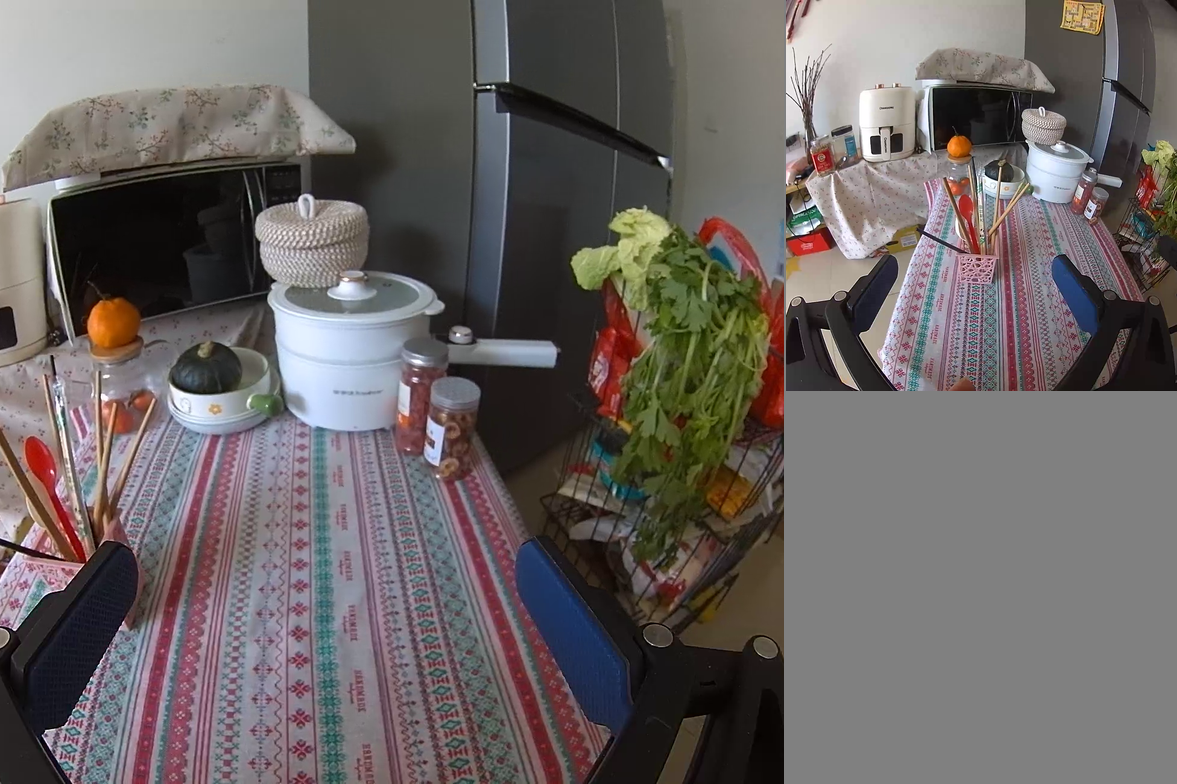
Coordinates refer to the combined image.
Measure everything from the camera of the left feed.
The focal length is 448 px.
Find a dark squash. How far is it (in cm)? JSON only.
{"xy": [206, 368], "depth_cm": 61.9}
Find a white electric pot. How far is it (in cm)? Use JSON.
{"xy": [351, 361], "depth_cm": 57.1}
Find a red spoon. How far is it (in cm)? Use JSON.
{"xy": [43, 461], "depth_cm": 32.4}
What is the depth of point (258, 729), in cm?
28.4
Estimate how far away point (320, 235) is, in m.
0.582
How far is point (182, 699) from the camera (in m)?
0.304
